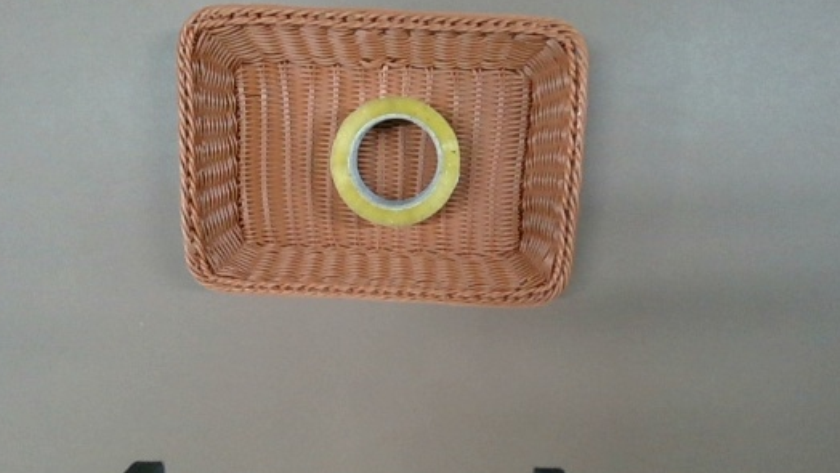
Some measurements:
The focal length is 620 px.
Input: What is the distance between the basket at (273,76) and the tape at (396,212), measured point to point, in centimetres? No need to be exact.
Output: 18 centimetres
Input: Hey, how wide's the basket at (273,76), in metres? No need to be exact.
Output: 0.24 metres
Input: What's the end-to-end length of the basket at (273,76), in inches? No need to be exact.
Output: 14 inches
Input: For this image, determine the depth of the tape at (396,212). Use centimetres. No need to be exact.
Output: 56 centimetres
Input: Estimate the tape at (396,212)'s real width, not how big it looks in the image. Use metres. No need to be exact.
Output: 0.11 metres
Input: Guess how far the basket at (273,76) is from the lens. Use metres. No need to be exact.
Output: 0.58 metres
